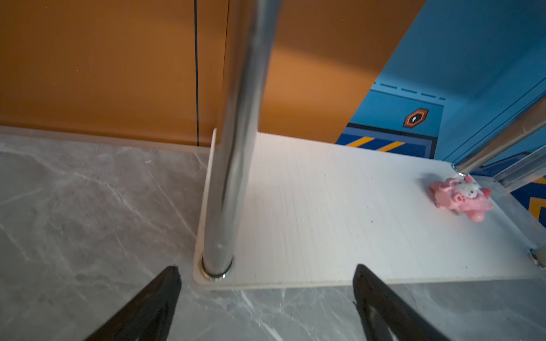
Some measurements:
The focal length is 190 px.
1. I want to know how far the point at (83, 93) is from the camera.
~27.7 centimetres
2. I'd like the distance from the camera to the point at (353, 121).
~36.8 centimetres
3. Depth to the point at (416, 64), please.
~29.8 centimetres
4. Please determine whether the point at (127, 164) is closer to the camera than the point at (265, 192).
Nope
